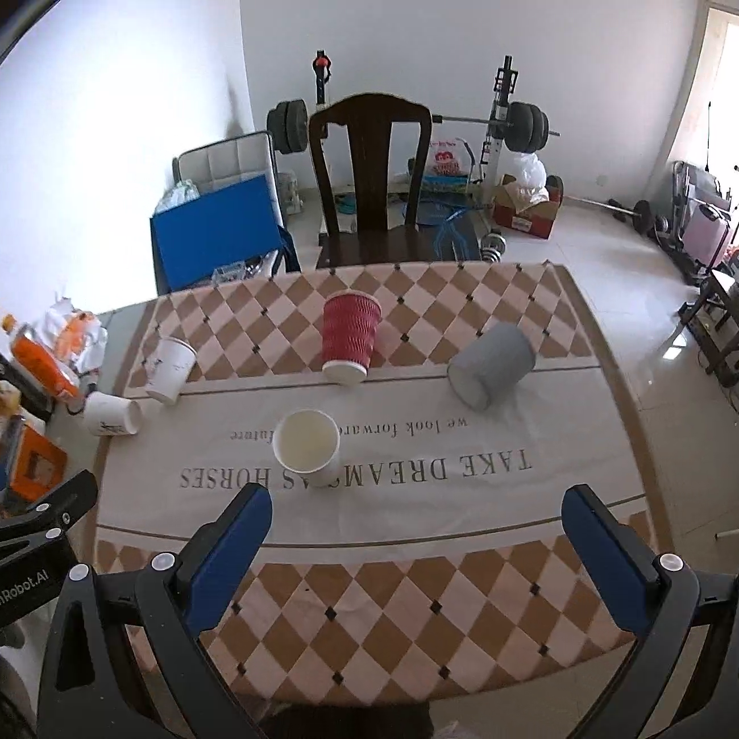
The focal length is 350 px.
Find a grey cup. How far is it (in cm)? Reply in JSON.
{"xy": [490, 365], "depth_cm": 42.6}
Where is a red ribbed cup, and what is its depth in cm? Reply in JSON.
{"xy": [350, 337], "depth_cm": 45.4}
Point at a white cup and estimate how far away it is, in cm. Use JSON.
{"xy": [307, 442], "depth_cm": 39.2}
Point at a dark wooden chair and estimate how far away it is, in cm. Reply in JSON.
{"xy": [370, 170], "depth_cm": 104.7}
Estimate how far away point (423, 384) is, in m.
0.498
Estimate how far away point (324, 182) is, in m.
1.056
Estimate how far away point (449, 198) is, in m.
1.793
